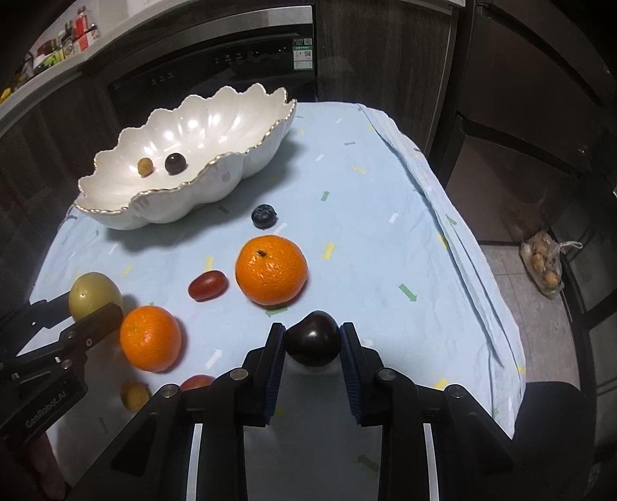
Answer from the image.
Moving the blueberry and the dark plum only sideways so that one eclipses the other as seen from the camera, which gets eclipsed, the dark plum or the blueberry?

the blueberry

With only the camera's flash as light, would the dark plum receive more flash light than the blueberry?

yes

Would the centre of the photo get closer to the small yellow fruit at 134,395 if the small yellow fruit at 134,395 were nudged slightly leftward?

no

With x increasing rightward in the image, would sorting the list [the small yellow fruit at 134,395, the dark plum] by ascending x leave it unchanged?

yes

